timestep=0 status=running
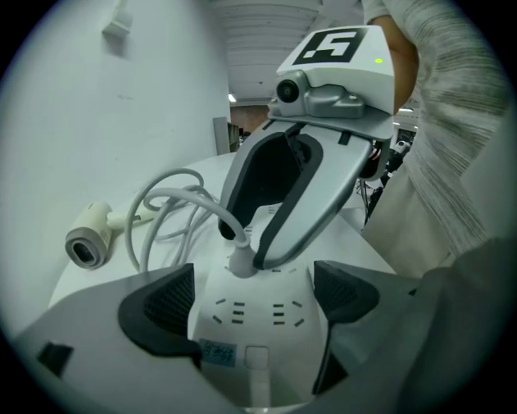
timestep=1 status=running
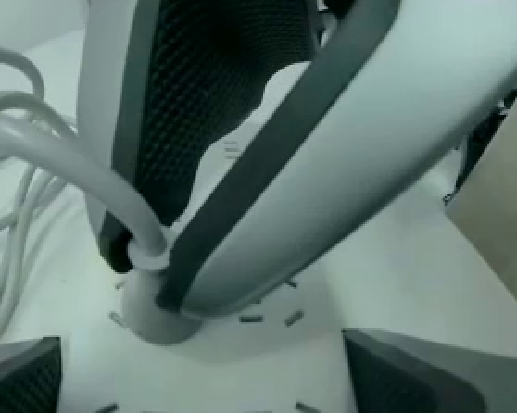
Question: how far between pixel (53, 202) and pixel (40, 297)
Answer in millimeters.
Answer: ~65 millimeters

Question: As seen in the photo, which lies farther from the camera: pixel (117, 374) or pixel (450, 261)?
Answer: pixel (450, 261)

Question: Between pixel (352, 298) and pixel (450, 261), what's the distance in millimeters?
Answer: ~71 millimeters

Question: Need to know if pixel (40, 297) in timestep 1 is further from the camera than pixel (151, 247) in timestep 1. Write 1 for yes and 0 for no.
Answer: 1

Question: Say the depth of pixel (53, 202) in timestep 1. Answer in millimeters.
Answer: ~140 millimeters

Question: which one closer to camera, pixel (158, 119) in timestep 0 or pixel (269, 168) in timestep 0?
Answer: pixel (269, 168) in timestep 0

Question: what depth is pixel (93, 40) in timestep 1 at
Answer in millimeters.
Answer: ~59 millimeters

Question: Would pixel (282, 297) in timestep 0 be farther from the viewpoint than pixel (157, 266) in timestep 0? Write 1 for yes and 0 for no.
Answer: 0

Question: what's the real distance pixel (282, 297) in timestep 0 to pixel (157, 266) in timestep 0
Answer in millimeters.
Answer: ~151 millimeters

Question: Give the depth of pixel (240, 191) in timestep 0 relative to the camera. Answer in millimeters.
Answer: ~100 millimeters

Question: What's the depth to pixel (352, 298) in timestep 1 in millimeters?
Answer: ~122 millimeters

